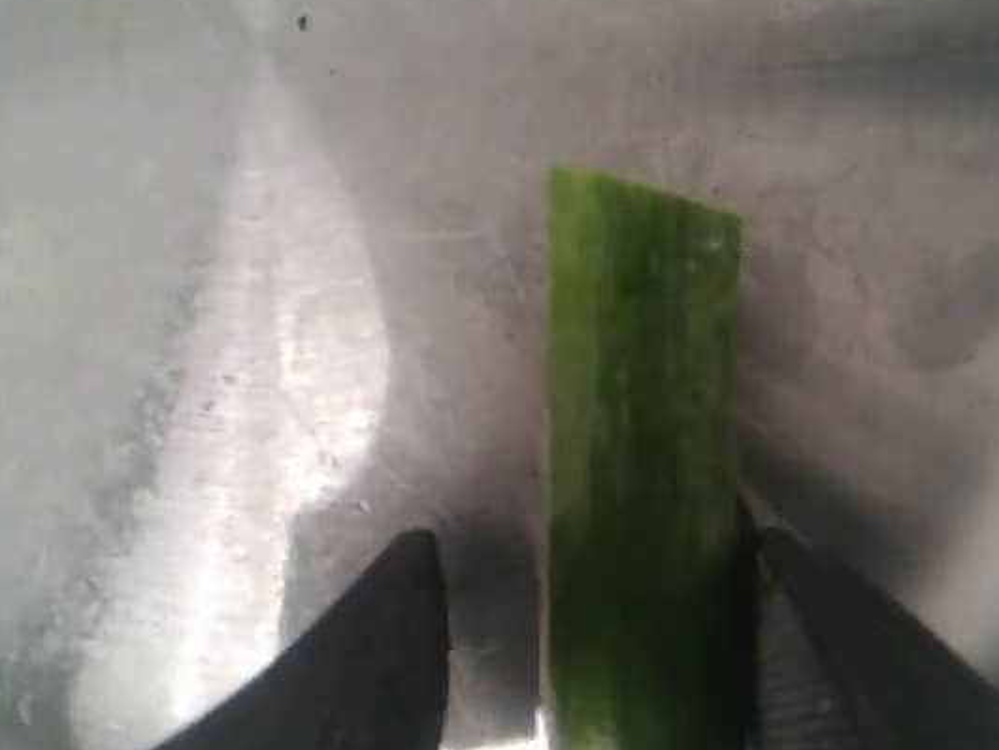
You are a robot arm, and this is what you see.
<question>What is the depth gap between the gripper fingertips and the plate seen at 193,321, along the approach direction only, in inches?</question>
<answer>Around 0.7 inches</answer>
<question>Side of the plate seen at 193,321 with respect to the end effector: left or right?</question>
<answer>Left</answer>
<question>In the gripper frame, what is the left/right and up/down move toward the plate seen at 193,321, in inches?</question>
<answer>Left 2.1 inches; up 1.3 inches</answer>
